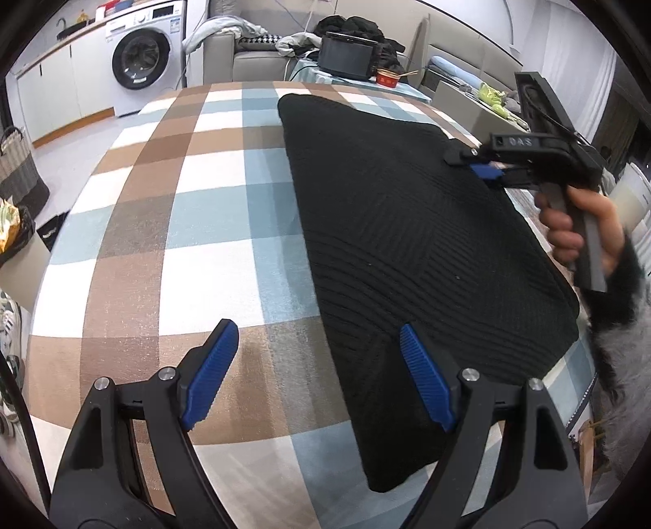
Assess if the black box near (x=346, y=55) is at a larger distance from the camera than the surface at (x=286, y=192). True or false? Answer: true
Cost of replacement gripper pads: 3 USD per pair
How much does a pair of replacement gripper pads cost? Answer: 3 USD
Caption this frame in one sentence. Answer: A wide-angle view past black gripper jaws with blue pads shows a dark ribbed cloth on a checked table in a home, with a hand holding another gripper device at the right.
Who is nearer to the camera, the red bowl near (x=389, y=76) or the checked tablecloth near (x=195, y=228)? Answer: the checked tablecloth
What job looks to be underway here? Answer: Someone seems to be folding or spreading a dark cloth on a table using hand-held grippers.
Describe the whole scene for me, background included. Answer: A table with a plaid cover fills the middle of the view, and a dark textured fabric item lies across it. Black gripper jaws with blue pads reach in from the bottom, while a person in a furry sleeve holds a similar device on the right. Behind are a front-loading washing machine, white cabinets, grey seating and a small table with a black box-like item and a red pot or bowl.
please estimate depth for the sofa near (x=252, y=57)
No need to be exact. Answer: approx. 132 centimetres
